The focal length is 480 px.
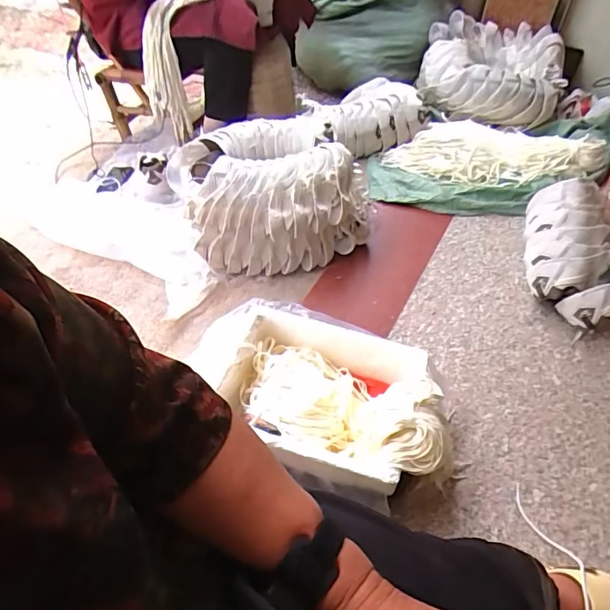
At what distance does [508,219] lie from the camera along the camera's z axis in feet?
4.232

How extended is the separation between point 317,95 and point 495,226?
1.192 m

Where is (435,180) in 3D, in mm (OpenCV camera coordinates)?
(375, -352, 1386)

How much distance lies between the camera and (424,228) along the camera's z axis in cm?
127.5

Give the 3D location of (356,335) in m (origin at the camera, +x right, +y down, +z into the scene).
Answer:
(0.094, 0.057, 0.875)

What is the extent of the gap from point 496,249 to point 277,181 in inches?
22.82

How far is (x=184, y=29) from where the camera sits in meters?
1.487

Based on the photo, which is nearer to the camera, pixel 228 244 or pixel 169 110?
pixel 228 244

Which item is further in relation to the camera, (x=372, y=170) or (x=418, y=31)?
(x=418, y=31)

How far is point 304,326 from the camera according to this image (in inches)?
35.33

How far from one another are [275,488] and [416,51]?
1.776 metres

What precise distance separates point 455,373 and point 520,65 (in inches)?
43.28

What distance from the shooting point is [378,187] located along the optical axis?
1.422 m

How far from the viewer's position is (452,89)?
1507 millimetres

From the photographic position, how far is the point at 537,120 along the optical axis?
1.440 meters

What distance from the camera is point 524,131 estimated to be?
1470 mm

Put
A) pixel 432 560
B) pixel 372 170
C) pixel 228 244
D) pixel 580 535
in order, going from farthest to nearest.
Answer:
1. pixel 372 170
2. pixel 228 244
3. pixel 580 535
4. pixel 432 560

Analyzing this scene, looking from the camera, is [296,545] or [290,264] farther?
[290,264]

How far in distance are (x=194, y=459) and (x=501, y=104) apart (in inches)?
57.27

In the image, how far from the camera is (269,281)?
3.996 ft

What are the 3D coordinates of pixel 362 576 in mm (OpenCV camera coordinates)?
(40, 189, 320)

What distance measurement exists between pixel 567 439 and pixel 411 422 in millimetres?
392

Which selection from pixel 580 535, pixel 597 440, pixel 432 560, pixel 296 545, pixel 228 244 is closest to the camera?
pixel 296 545
